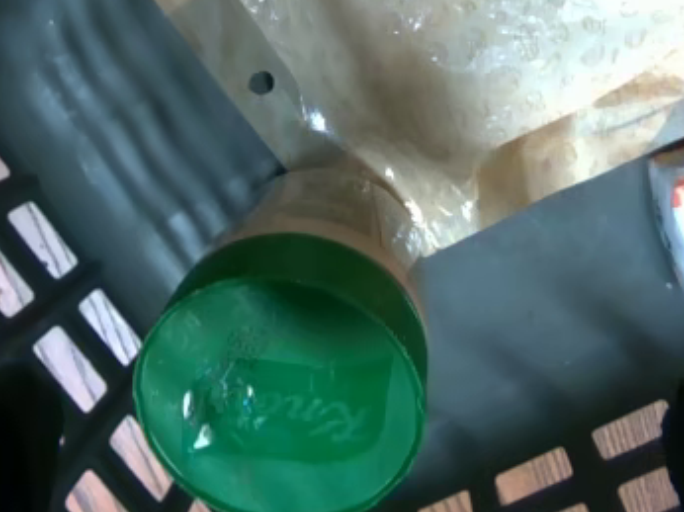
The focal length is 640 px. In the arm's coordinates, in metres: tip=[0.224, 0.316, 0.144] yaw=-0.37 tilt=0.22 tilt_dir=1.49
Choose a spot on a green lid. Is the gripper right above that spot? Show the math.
Green lid: at (281, 360)
Going straight down, the gripper lands at: (366, 283)
Error right in the picture ≈ -0.017 m
Error up in the picture ≈ -0.016 m
Picture right, in the arm's axes = (cos(yaw), sin(yaw)) = (cos(-0.37), sin(-0.37)) = (0.932, -0.362)
Picture up, in the arm's axes = (-sin(yaw), cos(yaw)) = (0.362, 0.932)
Move = error right × picture right + error up × picture up = -0.017 × (0.932, -0.362) + (-0.016) × (0.362, 0.932) = (-0.022, -0.009) m
New position = tip + move = (0.224, 0.316) + (-0.022, -0.009) = (0.202, 0.307) m
Length of the move = √((-0.022)² + (-0.009)²) = 0.024 m
Lined up (within 0.02 m)? 0.024 ≥ 0.02, so no
